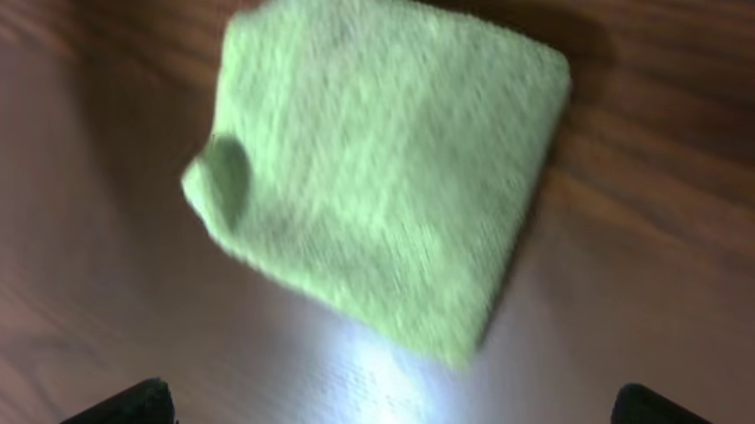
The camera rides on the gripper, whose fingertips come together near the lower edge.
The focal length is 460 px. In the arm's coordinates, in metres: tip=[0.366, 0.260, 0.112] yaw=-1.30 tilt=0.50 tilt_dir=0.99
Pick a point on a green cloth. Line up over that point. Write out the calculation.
Green cloth: pixel (378, 182)
Going straight down, the gripper lands at: (467, 323)
Error right in the picture ≈ -0.032 m
Error up in the picture ≈ 0.056 m
Picture right, in the arm's axes = (cos(yaw), sin(yaw)) = (cos(-1.30), sin(-1.30)) = (0.267, -0.964)
Picture up, in the arm's axes = (-sin(yaw), cos(yaw)) = (0.964, 0.267)
Move = error right * picture right + error up * picture up = -0.032 * (0.267, -0.964) + 0.056 * (0.964, 0.267) = (0.045, 0.046) m
Target = tip + move = (0.366, 0.260) + (0.045, 0.046) = (0.411, 0.306) m
Length of the move = sqrt(0.045^2 + 0.046^2) = 0.064 m
Lined up before moving (within 0.02 m)? 0.064 >= 0.02, so no
